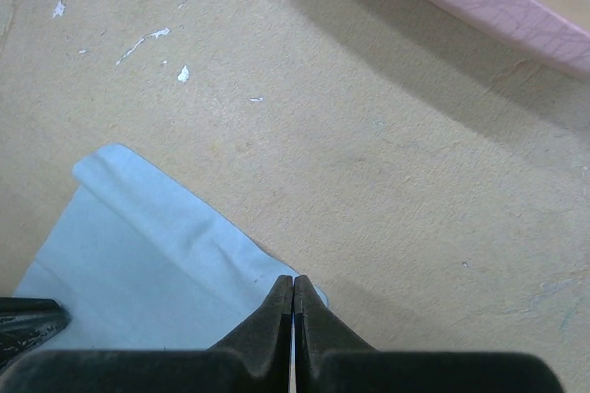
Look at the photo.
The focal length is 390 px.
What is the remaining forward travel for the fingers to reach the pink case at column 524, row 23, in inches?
1.5 in
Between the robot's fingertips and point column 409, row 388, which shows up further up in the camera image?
The robot's fingertips
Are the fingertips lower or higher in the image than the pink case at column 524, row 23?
Lower
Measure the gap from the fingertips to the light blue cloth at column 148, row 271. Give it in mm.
84 mm
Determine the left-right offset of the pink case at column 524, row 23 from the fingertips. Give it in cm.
Right by 6.8 cm
